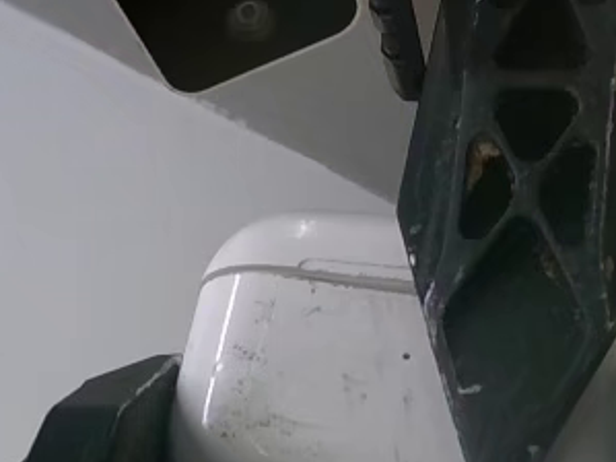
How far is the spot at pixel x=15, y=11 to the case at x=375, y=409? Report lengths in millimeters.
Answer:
881
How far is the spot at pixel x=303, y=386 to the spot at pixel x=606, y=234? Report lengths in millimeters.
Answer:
36
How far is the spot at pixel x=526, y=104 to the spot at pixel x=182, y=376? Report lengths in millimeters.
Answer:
49
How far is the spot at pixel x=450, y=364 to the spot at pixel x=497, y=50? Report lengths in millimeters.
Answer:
35
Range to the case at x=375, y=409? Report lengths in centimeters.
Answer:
8.6
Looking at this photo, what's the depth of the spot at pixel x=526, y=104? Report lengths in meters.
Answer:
0.087
